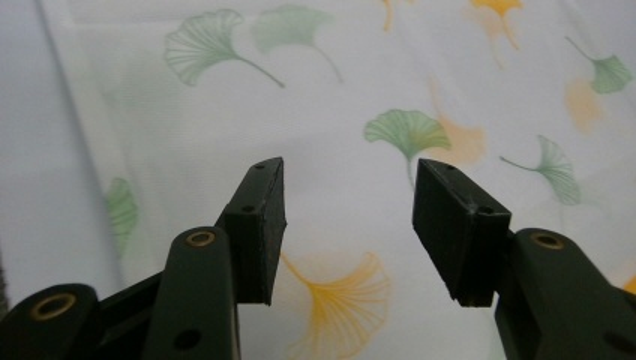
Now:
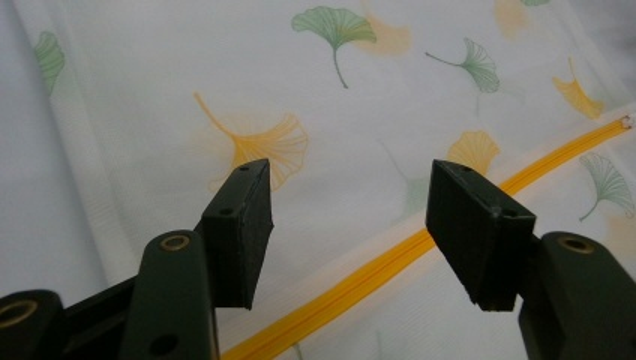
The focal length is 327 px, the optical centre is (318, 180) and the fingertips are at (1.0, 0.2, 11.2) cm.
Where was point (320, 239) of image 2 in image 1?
out of view
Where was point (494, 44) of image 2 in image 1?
[567, 140]
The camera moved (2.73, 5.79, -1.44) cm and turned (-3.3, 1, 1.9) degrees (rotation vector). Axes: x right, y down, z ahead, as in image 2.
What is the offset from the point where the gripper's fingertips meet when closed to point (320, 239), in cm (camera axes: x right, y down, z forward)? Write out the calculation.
Match in image 1: out of view, so can't triangulate
Depth: about 16.8 cm
Right of the camera = (x - centre x) * depth / focal length = (320 - 318) * 16.8 / 327 = 0.1 cm
Down from the camera = (y - centre y) * depth / focal length = (239 - 180) * 16.8 / 327 = 3.0 cm
From the fingertips = (right, down, depth) - fingertips = (0.1, 3.0, 16.8) - (1.0, 0.2, 11.2) = (-0.9, 2.8, 5.6) cm
Between the fingers? no
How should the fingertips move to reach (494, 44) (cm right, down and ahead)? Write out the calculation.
Match in image 1: (567, 140)
Lens distortion: small
Corrected for the turn = (567, 140) rotated by (3.3, -1, -1.9) degrees = (559, 113)
Disparity in y = 113 - 44 = 69 px
Pixels from centre = 113 - 180 = -67 px
Depth = (focal length * move down - pixels from centre * move ahead) / disparity = (327 * 5.79 - (-67) * (-1.44)) / 69 = (1893.33 - 96.48) / 69 = 1796.85 / 69 = 26.0 cm
Right of the camera: about 14.2 cm
Down from the camera: about -10.9 cm
From the fingertips = (right, down, depth) - fingertips = (14.2, -10.9, 26.0) - (1.0, 0.2, 11.2) = (13.2, -11.1, 14.8) cm
Between the fingers? no
